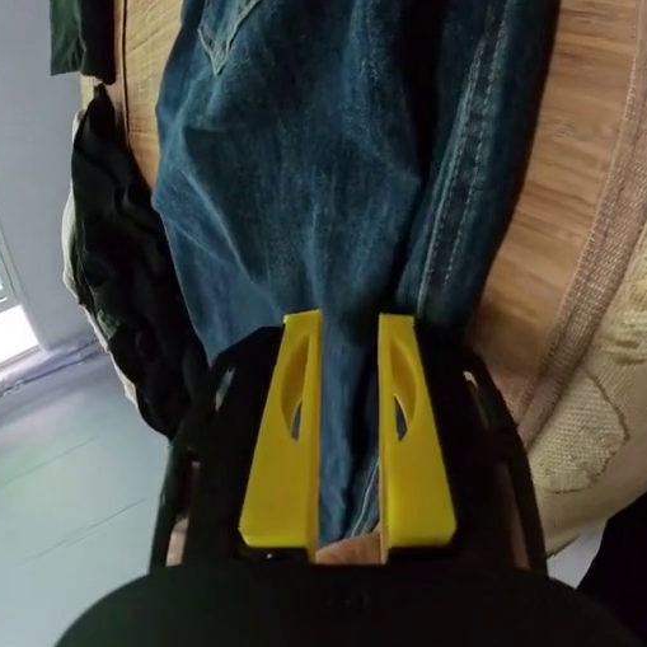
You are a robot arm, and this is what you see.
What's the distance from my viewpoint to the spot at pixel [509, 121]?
Approximately 7.2 cm.

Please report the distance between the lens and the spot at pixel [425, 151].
Somewhere near 9.2 cm.

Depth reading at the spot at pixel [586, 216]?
Approximately 6.9 cm.

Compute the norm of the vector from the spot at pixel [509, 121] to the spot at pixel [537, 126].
I get 0.7 cm.

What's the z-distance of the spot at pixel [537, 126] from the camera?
That's 7.0 cm.

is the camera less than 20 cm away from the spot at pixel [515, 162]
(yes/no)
yes

